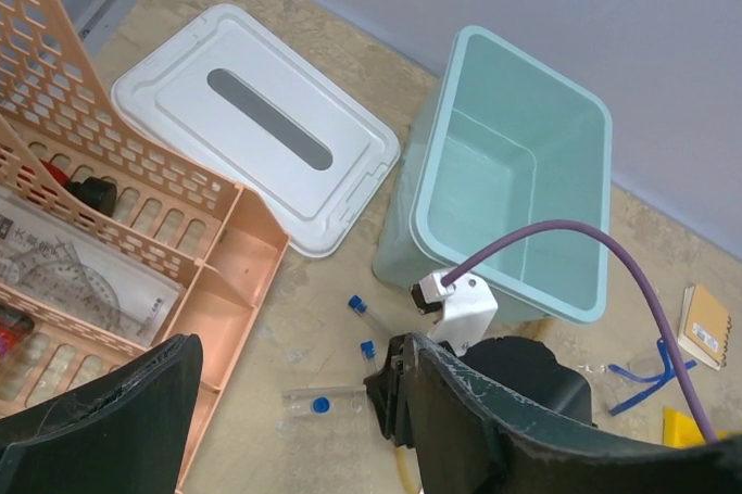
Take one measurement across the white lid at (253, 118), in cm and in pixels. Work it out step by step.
Real size ≈ 28.8 cm
Opposite edges: (160, 47), (366, 203)
Apparent size = √((366 − 160)² + (203 − 47)²) = 258 px
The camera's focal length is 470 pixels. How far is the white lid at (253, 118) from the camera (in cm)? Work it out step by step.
Distance = focal length × real size / apparent size = 470 × 28.8 / 258 = 52.5 cm
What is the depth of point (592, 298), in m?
0.444
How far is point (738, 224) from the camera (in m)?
0.748
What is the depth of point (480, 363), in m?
0.286
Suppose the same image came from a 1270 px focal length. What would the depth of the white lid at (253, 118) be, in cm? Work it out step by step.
Distance = focal length × real size / apparent size = 1270 × 28.8 / 258 = 141.8 cm
